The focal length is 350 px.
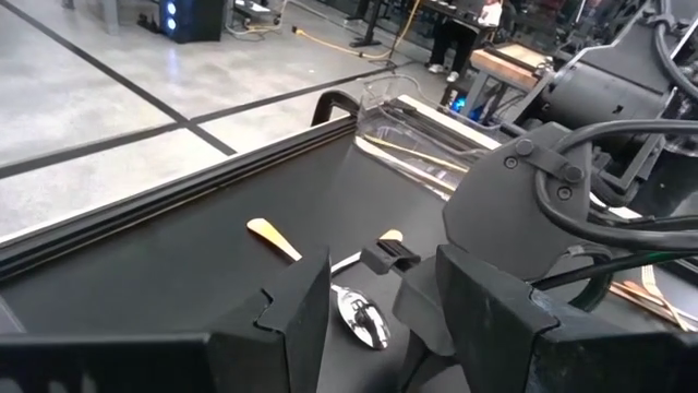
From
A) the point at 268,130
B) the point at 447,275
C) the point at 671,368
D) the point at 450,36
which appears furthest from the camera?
the point at 450,36

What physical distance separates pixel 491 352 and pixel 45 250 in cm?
37.7

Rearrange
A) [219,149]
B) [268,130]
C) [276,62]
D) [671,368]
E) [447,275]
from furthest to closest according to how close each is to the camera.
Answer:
[276,62] > [268,130] > [219,149] > [447,275] > [671,368]

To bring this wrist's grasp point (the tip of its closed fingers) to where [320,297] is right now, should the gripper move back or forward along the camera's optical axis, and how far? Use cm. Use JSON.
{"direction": "back", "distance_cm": 2.7}

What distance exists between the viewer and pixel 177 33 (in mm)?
2998

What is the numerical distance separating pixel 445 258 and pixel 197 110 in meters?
2.454

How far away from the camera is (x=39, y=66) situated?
2154 millimetres

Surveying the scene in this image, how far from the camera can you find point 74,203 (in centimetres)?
141.0

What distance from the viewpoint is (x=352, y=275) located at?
0.392m

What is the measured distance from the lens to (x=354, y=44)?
4.461 metres

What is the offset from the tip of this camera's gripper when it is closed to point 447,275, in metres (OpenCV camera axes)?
(0.015, 0.001, -0.015)

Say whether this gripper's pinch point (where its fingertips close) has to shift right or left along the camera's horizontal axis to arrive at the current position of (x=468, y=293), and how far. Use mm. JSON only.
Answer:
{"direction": "right", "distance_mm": 17}

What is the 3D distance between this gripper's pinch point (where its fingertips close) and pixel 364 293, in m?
0.278

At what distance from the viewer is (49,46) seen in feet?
7.824

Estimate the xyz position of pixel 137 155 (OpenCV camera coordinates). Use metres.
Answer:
(-1.066, -0.220, 1.743)

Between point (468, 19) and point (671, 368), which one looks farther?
point (468, 19)

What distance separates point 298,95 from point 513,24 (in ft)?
7.393

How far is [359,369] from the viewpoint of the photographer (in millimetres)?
309

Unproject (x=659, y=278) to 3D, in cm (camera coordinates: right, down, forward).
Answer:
(50.1, 12.9, 57.0)

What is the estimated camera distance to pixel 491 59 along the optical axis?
6.047 feet

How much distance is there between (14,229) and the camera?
1.250 m

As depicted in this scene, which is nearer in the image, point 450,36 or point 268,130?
point 268,130

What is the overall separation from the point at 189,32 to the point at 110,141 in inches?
69.06

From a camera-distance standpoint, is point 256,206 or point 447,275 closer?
point 447,275

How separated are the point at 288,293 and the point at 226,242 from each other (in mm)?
332

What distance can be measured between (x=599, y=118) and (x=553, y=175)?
0.300ft

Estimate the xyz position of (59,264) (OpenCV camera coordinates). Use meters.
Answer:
(-0.258, 0.057, 0.307)
